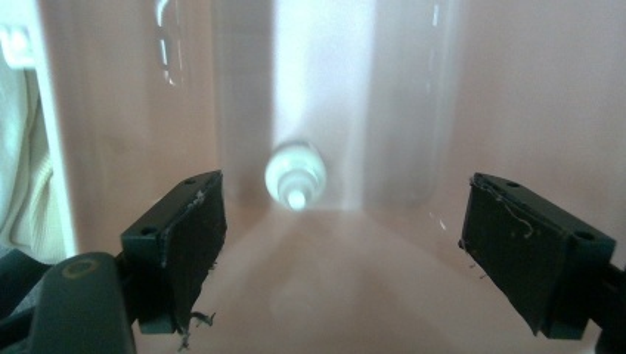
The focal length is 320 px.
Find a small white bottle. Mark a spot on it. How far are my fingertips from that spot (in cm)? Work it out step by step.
Where the fingertips would meet: at (337, 195), depth ≈ 11.2 cm
Small white bottle: at (294, 170), depth ≈ 14.4 cm
Ahead = object depth − fingertip depth = 14.4 − 11.2 = 3.2 cm
Right of the fingertips ≈ -1.7 cm
Down from the fingertips ≈ -0.9 cm
Total distance = √(ahead² + right² + down²) = √(3.2² + (-1.7)² + (-0.9)²) = 3.7 cm
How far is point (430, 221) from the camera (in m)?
0.218
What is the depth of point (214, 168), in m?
0.205
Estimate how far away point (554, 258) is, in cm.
6.7
